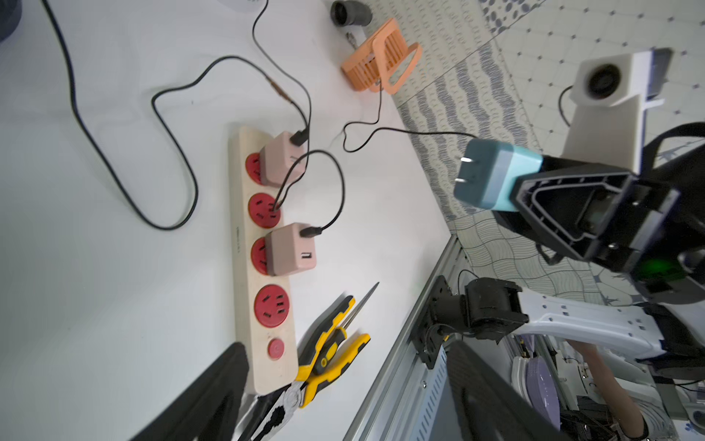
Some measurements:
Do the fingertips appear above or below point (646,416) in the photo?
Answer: above
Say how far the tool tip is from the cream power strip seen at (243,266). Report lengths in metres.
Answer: around 0.164 metres
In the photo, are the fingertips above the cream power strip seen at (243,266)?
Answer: no
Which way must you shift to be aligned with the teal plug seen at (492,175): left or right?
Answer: right
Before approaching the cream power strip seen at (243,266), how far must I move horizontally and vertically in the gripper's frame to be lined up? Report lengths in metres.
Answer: 0.096 metres to the left / 0.055 metres down
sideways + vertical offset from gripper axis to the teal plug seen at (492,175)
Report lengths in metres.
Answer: 0.097 metres to the right / 0.035 metres up
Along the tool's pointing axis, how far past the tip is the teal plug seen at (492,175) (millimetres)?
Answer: around 98 millimetres
